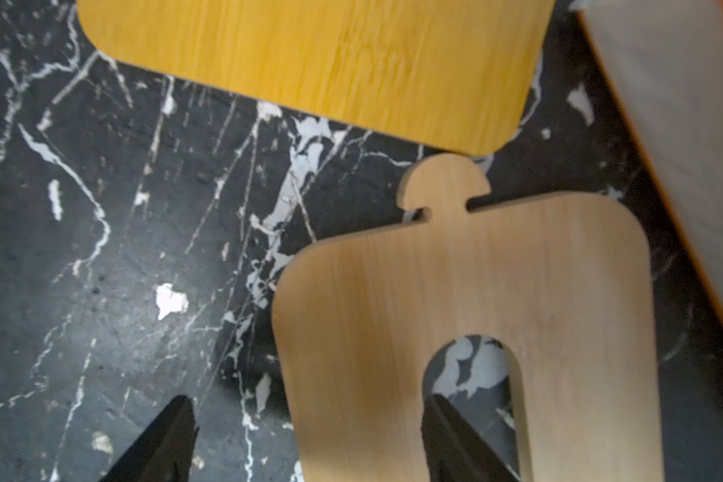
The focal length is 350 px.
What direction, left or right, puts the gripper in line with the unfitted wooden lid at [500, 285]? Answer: The unfitted wooden lid at [500, 285] lies to the gripper's right.
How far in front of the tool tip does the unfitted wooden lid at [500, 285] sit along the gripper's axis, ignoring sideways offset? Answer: The axial distance from the jaws to the unfitted wooden lid at [500, 285] is 0.019 m.
